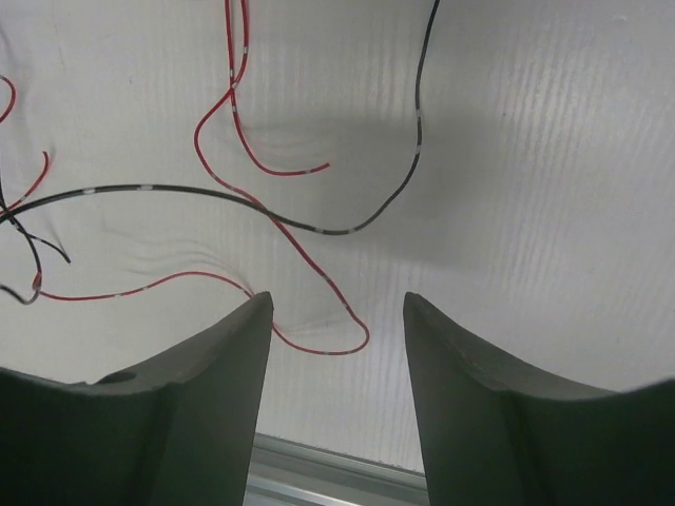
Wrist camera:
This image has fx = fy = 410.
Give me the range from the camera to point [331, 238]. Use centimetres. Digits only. 19.9
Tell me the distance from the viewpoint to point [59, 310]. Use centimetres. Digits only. 25.1
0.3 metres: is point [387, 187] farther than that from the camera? no
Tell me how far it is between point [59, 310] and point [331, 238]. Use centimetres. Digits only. 18.1
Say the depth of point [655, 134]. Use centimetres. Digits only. 15.2
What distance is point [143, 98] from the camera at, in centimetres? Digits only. 19.2
